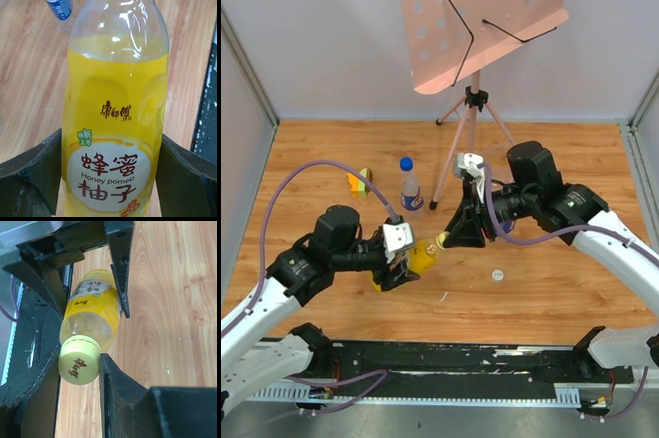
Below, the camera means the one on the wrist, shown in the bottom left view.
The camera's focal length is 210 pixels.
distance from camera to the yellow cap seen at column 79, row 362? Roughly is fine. 14 cm
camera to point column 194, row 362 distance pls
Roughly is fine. 41 cm
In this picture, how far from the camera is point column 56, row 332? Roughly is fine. 47 cm
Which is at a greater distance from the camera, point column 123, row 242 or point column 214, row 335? Point column 214, row 335
